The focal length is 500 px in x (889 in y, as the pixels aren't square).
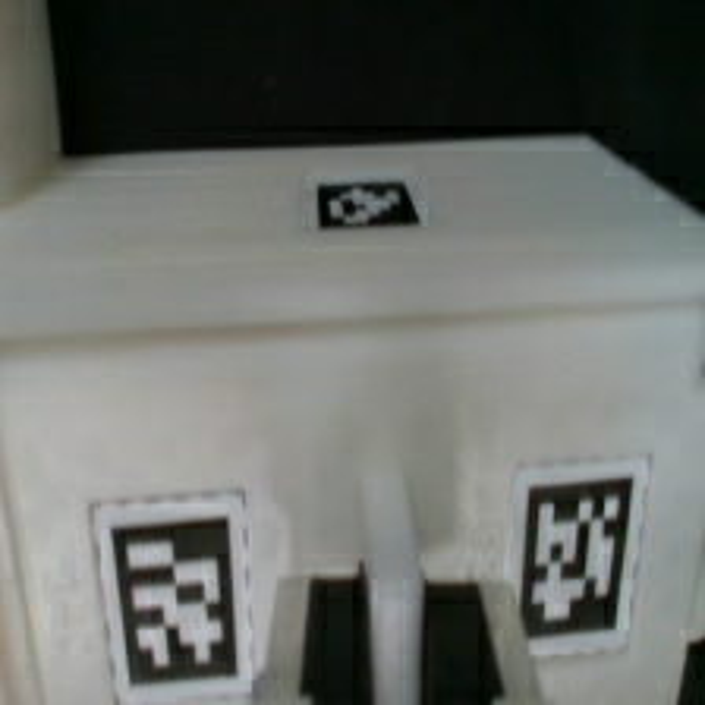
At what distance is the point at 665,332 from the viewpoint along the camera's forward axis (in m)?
0.091

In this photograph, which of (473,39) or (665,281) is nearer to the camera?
(665,281)

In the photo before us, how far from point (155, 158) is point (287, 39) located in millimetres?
36

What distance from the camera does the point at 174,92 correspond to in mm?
119

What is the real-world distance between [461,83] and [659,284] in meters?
0.056

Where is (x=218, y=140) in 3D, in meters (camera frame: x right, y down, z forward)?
(-0.034, -0.029, 0.124)

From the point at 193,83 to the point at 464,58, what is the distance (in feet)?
0.218

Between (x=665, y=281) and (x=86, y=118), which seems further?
(x=86, y=118)

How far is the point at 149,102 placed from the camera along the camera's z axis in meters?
0.119

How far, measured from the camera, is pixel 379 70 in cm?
12.4

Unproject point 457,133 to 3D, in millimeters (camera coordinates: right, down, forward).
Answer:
(26, -31, 130)

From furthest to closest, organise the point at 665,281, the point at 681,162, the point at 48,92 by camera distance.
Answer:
1. the point at 681,162
2. the point at 48,92
3. the point at 665,281

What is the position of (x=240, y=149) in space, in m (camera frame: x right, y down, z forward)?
(-0.029, -0.028, 0.125)

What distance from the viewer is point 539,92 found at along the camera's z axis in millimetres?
129

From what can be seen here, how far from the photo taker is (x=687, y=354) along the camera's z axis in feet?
0.301

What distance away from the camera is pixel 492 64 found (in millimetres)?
126

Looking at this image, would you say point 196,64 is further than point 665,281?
Yes

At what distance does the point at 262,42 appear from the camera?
0.392 feet

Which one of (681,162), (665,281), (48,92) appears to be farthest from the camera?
(681,162)

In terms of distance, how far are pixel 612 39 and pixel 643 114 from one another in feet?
0.051

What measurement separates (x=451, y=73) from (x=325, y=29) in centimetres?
3.2

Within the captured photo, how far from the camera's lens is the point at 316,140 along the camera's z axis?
12.6 cm

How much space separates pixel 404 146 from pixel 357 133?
1.2cm
